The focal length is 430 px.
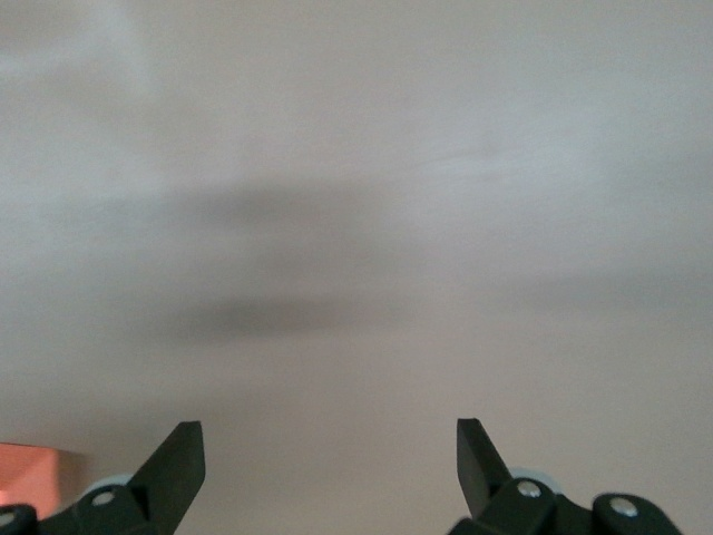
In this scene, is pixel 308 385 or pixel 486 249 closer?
pixel 486 249

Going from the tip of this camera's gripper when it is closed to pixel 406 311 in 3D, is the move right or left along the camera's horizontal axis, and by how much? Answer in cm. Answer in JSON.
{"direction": "right", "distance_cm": 5.2}

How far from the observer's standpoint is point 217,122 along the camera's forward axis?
0.354 meters

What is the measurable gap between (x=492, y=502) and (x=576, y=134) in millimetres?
326

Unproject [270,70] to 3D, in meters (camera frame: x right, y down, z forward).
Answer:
(-0.072, -0.160, 0.345)

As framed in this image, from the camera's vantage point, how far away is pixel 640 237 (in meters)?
0.357

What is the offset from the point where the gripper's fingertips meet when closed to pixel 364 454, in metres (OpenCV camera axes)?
(0.016, 0.113, 0.239)

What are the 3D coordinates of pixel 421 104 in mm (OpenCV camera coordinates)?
(50, -133, 345)

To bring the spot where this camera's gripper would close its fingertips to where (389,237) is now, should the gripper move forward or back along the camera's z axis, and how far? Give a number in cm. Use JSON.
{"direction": "forward", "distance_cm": 20.2}

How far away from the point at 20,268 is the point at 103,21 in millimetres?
224

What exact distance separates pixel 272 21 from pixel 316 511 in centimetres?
43.8

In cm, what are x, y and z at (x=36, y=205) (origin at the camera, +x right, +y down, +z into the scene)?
(-28.2, -5.6, 37.3)

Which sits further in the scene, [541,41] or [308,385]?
[308,385]

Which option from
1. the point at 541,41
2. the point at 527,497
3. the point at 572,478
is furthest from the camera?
the point at 572,478

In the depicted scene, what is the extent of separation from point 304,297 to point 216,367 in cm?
10.6

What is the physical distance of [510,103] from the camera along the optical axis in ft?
1.123

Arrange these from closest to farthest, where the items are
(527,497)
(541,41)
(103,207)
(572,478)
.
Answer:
(527,497) → (541,41) → (103,207) → (572,478)

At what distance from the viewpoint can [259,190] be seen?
0.363 m

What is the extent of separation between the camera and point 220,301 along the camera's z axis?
381 millimetres

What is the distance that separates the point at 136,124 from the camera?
1.173ft

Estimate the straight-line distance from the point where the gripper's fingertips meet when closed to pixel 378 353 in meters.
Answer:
0.223

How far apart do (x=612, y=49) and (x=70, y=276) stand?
1.611 ft

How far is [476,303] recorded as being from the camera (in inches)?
14.68

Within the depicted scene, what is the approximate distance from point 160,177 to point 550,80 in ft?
1.078

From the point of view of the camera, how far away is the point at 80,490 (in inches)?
16.33

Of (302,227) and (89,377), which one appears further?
(89,377)

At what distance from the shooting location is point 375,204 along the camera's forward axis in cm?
36.1
